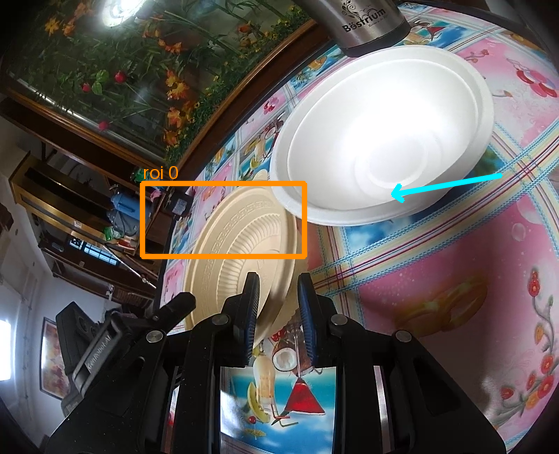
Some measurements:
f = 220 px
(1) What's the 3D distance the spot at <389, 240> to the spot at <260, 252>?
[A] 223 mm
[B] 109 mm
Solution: B
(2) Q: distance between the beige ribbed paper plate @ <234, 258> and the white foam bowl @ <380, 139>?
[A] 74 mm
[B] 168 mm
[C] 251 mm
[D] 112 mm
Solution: B
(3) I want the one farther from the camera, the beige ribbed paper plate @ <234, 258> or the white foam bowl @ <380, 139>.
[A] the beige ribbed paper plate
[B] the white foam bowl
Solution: A
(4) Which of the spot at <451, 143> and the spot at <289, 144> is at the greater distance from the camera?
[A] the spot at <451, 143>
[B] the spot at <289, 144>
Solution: B
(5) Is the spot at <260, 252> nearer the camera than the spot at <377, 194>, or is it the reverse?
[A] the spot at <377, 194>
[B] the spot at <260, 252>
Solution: A
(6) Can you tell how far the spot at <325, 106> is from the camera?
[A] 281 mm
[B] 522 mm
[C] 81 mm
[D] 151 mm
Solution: D
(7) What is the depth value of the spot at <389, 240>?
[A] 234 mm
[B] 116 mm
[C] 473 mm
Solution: B
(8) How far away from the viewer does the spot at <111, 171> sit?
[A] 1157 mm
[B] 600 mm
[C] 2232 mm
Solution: A
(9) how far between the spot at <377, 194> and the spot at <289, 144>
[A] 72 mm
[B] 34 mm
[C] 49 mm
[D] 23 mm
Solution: A
